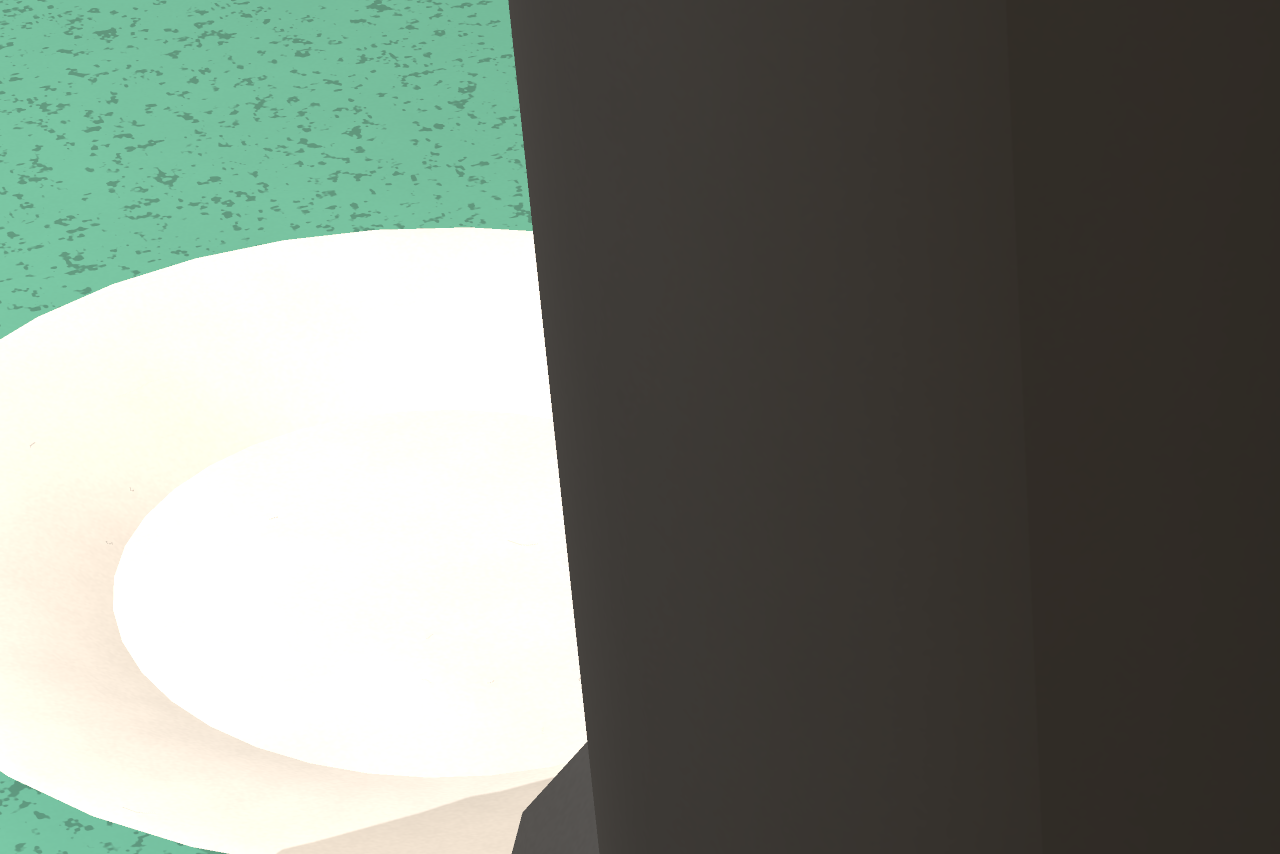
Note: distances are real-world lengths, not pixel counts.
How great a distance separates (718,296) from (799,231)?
11mm

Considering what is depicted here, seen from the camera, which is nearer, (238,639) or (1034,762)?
(1034,762)

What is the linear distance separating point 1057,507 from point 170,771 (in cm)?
32.4

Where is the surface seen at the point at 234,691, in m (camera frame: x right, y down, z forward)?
(-0.058, 0.038, 0.670)

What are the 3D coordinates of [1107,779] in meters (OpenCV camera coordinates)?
(0.035, 0.026, 0.346)

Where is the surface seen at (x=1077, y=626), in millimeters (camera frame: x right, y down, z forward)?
(32, 14, 338)

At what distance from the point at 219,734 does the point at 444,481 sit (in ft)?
0.24

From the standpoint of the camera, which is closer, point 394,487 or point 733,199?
point 733,199

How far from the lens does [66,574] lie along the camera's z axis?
0.69 m

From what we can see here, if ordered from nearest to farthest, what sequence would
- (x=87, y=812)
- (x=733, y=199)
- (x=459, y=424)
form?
(x=733, y=199), (x=87, y=812), (x=459, y=424)

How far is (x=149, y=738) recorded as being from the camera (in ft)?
2.13

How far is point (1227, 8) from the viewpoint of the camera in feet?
1.03

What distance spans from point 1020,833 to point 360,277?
0.41 m

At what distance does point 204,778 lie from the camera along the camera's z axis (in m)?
0.64

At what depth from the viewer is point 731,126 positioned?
1.065 feet

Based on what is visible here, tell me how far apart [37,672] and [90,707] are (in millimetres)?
11

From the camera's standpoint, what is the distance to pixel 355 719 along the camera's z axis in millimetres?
664

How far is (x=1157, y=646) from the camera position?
34.0cm

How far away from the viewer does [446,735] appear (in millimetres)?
661

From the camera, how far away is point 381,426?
732 millimetres

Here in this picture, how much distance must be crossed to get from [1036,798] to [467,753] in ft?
1.04

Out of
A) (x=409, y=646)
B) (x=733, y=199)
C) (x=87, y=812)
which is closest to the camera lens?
(x=733, y=199)

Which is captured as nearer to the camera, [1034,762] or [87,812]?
[1034,762]
